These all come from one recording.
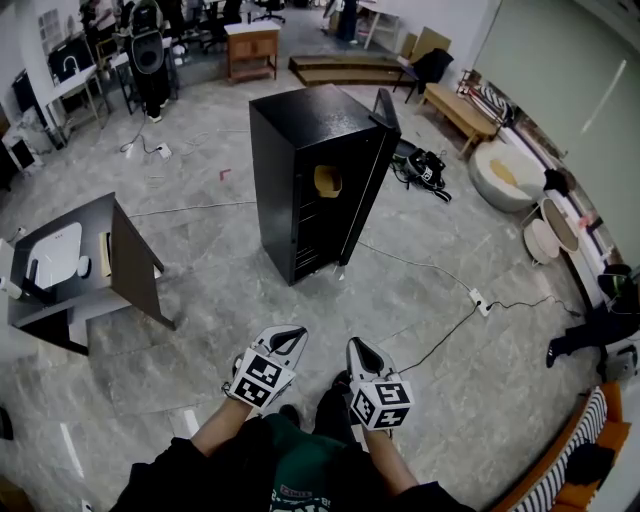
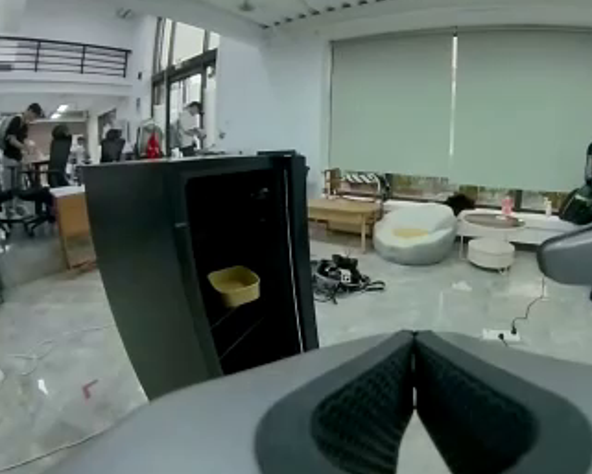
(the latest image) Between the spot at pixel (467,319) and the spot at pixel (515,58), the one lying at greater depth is the spot at pixel (515,58).
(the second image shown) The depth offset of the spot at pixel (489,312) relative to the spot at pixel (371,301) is -0.41 m.
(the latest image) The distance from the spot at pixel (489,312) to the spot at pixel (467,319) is 0.19 m.
